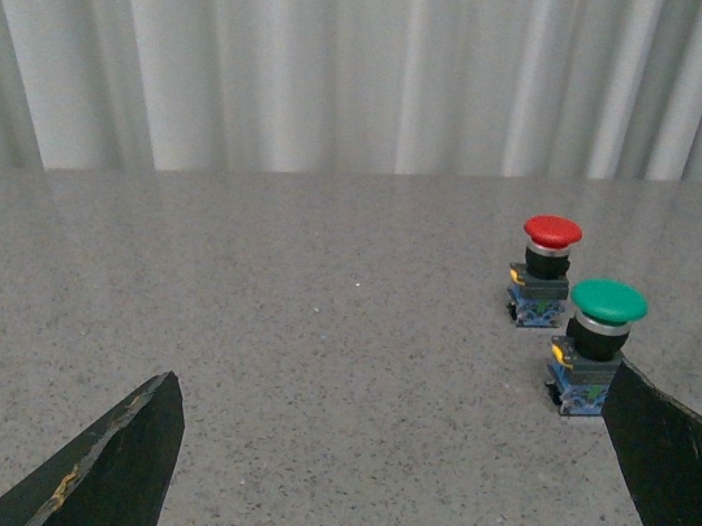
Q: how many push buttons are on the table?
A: there are two push buttons.
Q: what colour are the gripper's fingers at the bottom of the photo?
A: the gripper's fingers are black.
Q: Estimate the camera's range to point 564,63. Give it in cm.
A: about 63.7 cm
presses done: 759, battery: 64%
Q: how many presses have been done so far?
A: 759 presses have been done so far.
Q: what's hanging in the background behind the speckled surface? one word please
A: curtain
